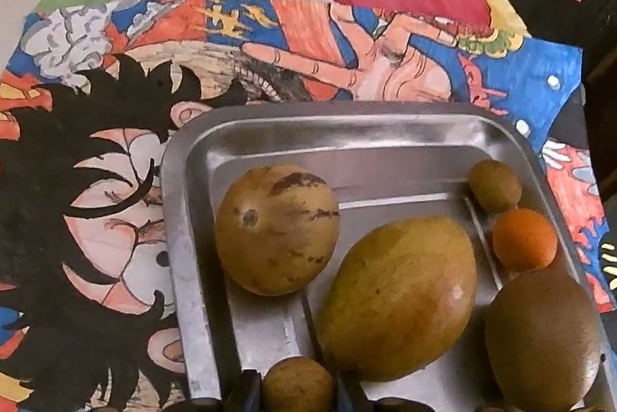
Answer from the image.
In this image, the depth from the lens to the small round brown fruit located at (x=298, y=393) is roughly 13.5 centimetres.
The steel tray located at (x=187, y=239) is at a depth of 17.6 centimetres.
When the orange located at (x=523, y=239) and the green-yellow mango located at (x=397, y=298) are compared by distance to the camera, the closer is the green-yellow mango.
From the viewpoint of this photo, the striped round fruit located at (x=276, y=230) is 15.6 centimetres away.
